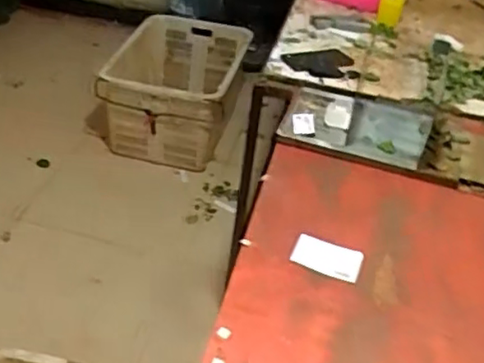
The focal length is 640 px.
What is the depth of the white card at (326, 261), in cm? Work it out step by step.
Opposite edges: (293, 248), (360, 269)
Physical size ≈ 10.5 cm
Size in pixels = √((360 − 293)² + (269 − 248)²) = 70 px
Distance from the camera = focal length × physical size / size in pixels = 640 × 10.5 / 70 = 96.0 cm
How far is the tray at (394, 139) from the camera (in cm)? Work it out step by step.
Opposite edges: (351, 123), (426, 144)
Physical size ≈ 15.1 cm
Size in pixels = √((426 − 351)² + (144 − 123)²) = 78 px
Distance from the camera = focal length × physical size / size in pixels = 640 × 15.1 / 78 = 123.9 cm
